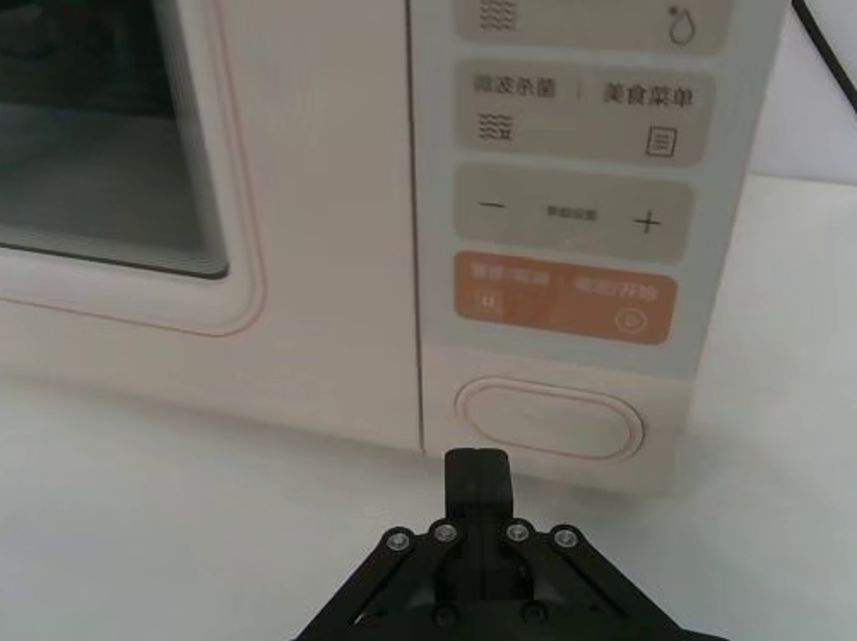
In real life, the button at (551,419) is about two inches long.
